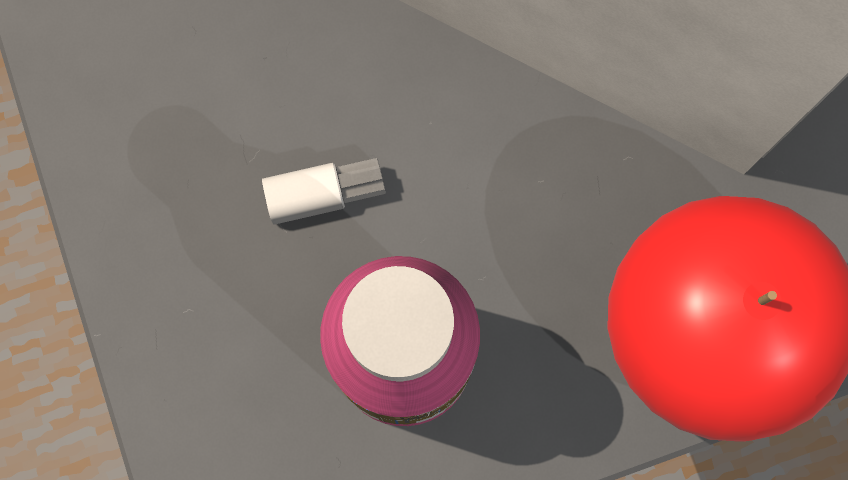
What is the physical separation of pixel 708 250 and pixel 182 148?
0.622 ft

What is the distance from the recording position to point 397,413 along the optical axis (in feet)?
1.13

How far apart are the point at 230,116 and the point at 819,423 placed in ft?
3.35

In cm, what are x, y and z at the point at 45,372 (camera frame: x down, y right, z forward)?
(14.4, -41.1, 130.3)

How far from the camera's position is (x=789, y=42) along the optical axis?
323 mm

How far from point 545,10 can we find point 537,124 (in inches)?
2.25

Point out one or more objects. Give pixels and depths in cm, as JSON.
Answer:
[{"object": "plug", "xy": [320, 189], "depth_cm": 41.1}]

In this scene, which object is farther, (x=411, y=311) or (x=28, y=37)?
(x=28, y=37)

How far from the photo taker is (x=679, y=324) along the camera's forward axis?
1.149ft

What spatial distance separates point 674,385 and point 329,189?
0.14 m

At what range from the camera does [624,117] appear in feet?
1.41

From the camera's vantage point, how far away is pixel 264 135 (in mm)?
430

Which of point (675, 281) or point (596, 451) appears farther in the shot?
point (596, 451)

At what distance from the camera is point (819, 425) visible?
129.1 cm

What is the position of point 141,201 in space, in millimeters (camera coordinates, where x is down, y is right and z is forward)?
(-14, -100, 425)

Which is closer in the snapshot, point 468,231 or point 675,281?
point 675,281

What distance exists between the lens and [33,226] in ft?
4.38

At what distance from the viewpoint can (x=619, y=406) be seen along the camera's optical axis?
1.346ft
